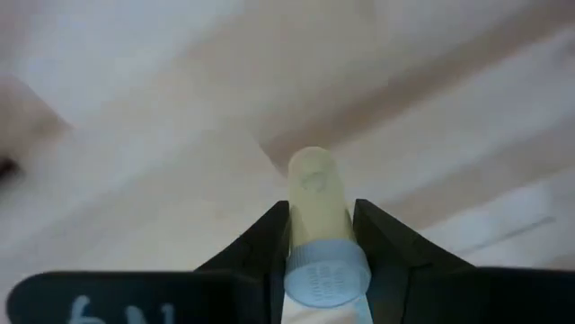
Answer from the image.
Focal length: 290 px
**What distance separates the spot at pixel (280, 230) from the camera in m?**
0.081 metres

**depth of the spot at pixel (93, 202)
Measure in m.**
0.182 metres

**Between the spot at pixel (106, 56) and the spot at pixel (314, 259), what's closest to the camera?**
the spot at pixel (314, 259)

